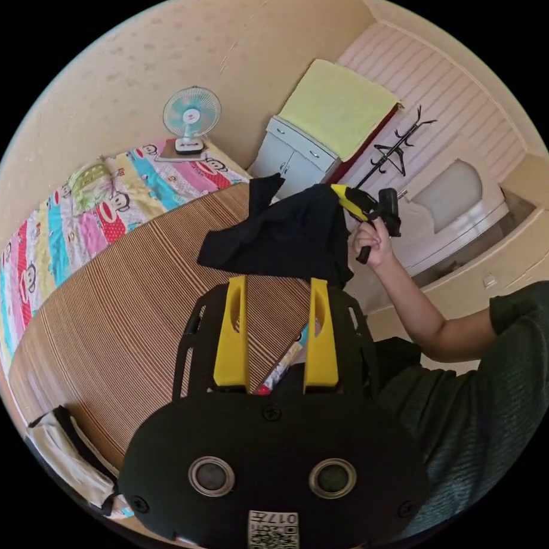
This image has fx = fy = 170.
Taking depth into account, pixel column 225, row 191 and pixel column 215, row 177 are 7 in apart.
From the viewpoint of this photo, pixel column 292, row 333 is 27 in away.
From the lens, pixel column 215, row 177 is about 38 in away.
Of the two, pixel column 170, row 315 and pixel column 376, row 160, the one nearest the camera is pixel column 170, row 315.
Seen from the camera, pixel column 283, row 330 lies at a depth of 27 in.
The z-distance from the camera to pixel column 299, row 298 is 31 in.
From the viewpoint of this photo, pixel column 225, row 191 is 37 in away.
